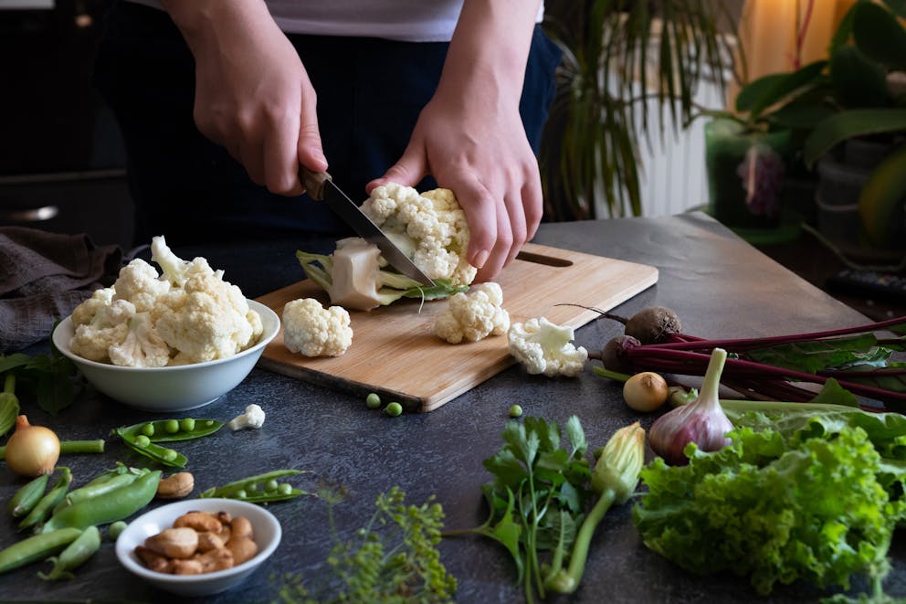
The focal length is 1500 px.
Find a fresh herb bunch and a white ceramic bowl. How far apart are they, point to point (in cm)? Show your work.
Fresh herb bunch: at (537, 496), depth ~ 87.7 cm
White ceramic bowl: at (170, 378), depth ~ 98.9 cm
Gap in the image plane ~ 24.4 cm
Depth gap = 98.9 - 87.7 = 11.2 cm
Straight-line distance = sqrt(gap in the image plane**2 + depth gap**2) = sqrt(24.4**2 + 11.2**2) = 26.8 cm
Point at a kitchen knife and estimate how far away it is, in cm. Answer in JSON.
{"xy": [359, 222], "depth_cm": 119.5}
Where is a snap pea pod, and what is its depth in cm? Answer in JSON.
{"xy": [107, 504], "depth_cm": 87.9}
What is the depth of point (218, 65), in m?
1.225
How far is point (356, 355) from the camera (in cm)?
111.7
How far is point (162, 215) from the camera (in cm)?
143.4
